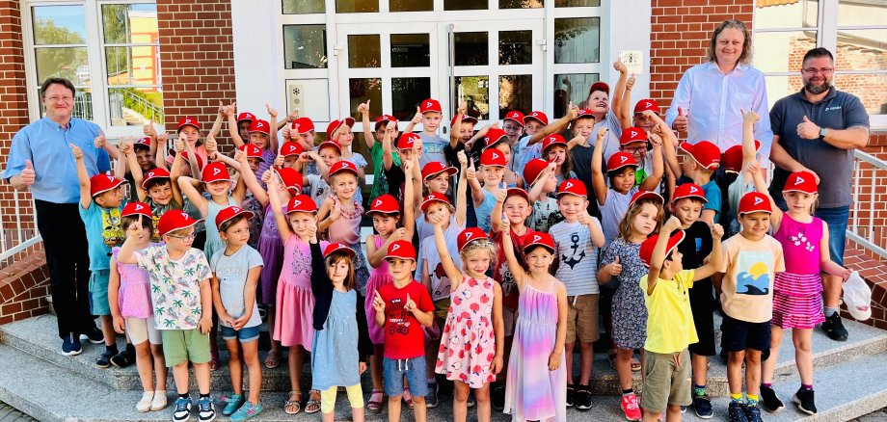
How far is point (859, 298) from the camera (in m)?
3.986
